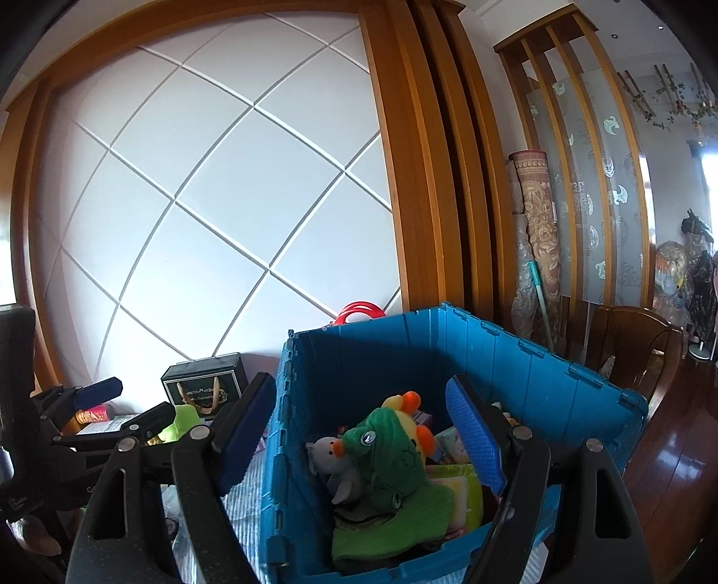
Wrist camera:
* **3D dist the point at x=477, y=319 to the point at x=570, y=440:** 313 millimetres
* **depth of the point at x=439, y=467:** 354 millimetres
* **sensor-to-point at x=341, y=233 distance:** 920 millimetres
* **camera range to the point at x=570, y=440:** 271 millimetres
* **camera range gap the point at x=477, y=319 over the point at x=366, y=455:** 242 millimetres
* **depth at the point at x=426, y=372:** 712 millimetres
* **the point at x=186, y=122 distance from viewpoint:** 675 millimetres
